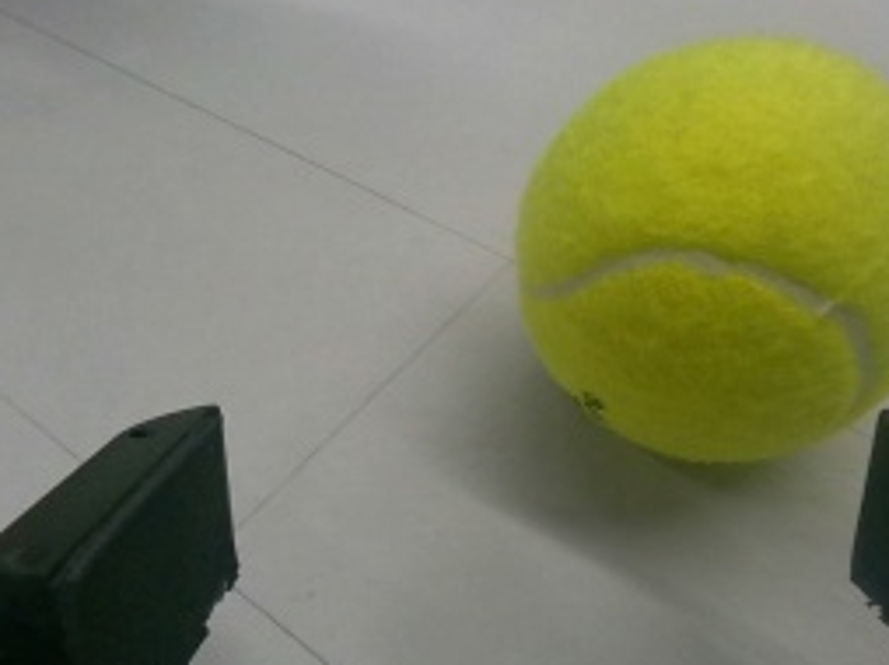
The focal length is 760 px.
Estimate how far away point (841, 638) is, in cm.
12.3
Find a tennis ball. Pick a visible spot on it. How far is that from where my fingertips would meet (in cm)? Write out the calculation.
Where the fingertips would meet: pixel (531, 453), depth ≈ 11.2 cm
Tennis ball: pixel (736, 215), depth ≈ 9.6 cm
Ahead = object depth − fingertip depth = 9.6 − 11.2 = -1.6 cm
Right of the fingertips ≈ 2.5 cm
Down from the fingertips ≈ -3.1 cm
Distance = √(ahead² + right² + down²) = √((-1.6)² + 2.5² + (-3.1)²) = 4.3 cm
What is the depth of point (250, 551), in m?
0.133
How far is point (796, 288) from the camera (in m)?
0.098
